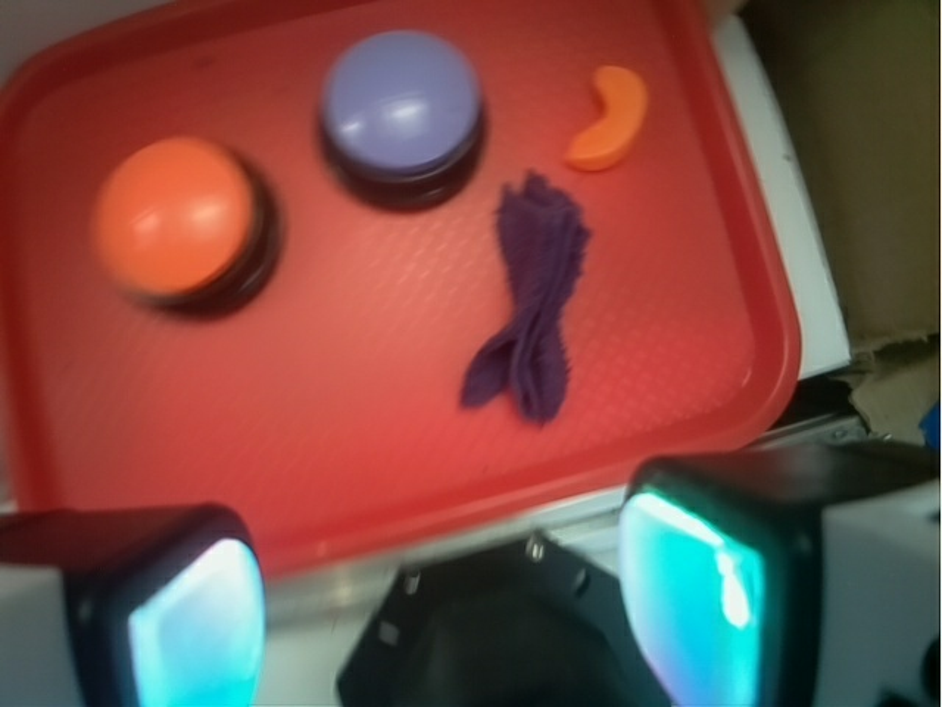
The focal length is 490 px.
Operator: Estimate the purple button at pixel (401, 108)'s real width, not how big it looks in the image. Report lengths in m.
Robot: 0.074
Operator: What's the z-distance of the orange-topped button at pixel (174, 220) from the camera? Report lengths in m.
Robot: 0.215
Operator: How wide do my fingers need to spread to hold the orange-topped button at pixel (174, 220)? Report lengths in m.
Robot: 0.078
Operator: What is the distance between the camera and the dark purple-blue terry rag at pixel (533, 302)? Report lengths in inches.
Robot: 9.6
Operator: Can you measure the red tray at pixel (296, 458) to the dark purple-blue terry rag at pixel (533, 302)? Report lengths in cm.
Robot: 14.4
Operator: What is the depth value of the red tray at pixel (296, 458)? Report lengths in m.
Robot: 0.245
